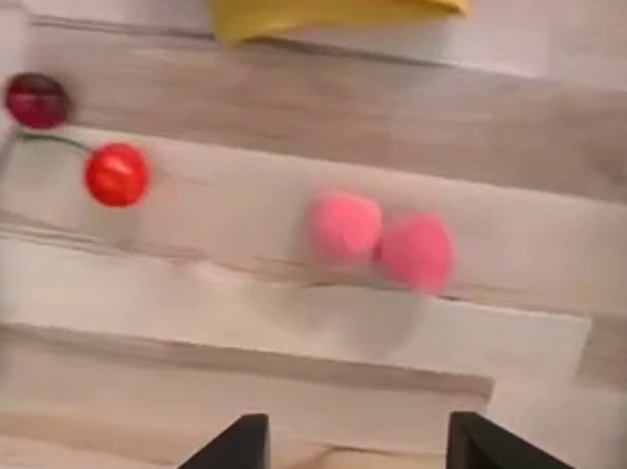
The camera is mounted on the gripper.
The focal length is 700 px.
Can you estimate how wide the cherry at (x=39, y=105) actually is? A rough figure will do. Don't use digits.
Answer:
Two centimetres.
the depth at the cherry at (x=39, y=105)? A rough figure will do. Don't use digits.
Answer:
Twenty-six centimetres.
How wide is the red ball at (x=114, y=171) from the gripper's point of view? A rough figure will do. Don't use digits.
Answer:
Two centimetres.
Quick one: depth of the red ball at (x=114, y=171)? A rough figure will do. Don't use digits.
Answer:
Twenty-seven centimetres.
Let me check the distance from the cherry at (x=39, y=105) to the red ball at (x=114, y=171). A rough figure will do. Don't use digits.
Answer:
Four centimetres.
